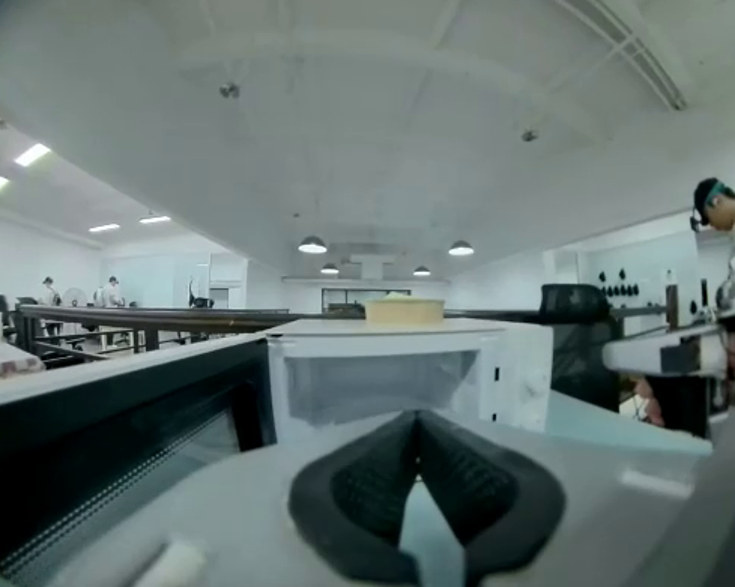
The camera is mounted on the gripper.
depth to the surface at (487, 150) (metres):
2.78
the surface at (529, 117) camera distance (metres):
2.04
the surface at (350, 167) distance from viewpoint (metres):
3.51
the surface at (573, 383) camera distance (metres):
0.65
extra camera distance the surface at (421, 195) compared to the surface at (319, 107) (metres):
1.67
